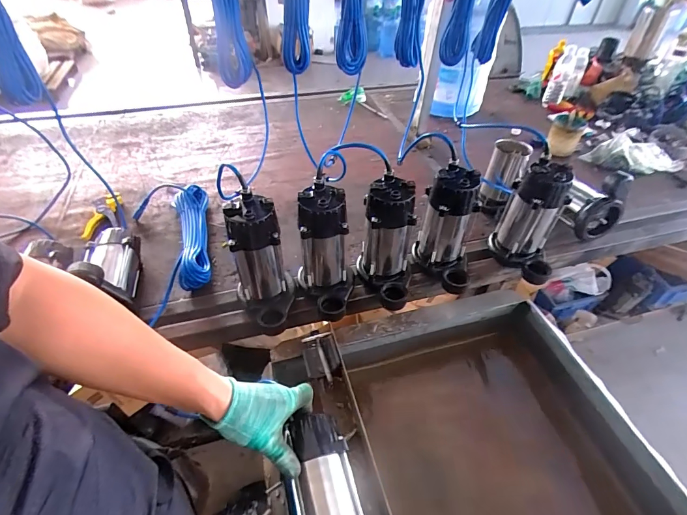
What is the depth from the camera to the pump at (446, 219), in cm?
78.2
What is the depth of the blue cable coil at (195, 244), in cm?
90.7
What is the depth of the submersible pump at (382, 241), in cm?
73.7
